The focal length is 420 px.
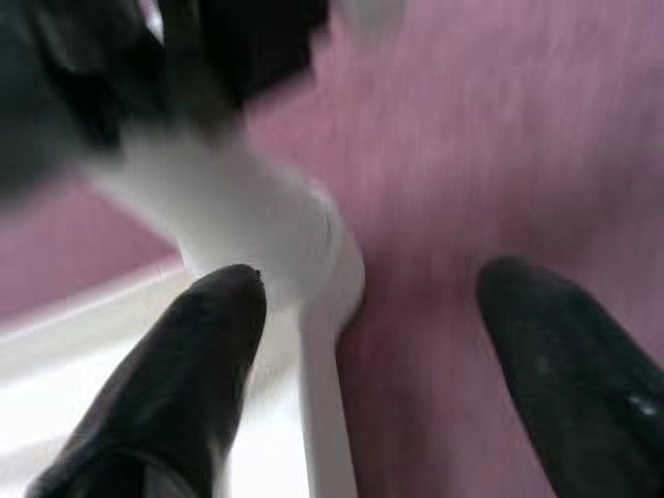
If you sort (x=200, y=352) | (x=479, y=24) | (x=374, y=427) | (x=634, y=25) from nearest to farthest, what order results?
(x=200, y=352)
(x=374, y=427)
(x=634, y=25)
(x=479, y=24)

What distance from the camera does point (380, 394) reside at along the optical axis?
0.556 ft

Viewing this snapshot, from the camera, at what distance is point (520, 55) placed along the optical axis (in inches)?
8.90

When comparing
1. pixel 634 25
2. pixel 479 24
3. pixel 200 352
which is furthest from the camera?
pixel 479 24

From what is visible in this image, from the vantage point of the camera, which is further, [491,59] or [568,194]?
[491,59]

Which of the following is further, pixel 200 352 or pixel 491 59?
pixel 491 59

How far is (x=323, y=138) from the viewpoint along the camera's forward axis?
25.2cm

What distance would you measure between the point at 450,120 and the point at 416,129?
0.018m

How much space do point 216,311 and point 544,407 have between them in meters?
0.056

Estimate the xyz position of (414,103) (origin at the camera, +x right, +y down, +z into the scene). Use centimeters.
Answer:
(4.4, -8.0, 23.9)

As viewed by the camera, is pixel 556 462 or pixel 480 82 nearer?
pixel 556 462

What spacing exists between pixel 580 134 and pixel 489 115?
0.143ft

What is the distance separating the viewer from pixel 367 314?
7.43 inches

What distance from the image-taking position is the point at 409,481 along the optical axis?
15.1 centimetres

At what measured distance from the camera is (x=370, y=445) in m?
0.162

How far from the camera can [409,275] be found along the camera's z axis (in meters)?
0.191

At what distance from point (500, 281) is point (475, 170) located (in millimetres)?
124

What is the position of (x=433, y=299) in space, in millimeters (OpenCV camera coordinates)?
(41, 24, 181)

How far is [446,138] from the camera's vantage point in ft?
0.719

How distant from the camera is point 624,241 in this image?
0.537ft

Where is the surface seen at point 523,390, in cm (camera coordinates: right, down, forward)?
(3.3, 2.6, 7.3)

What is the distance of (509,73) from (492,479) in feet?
0.632

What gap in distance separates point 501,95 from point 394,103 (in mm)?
58
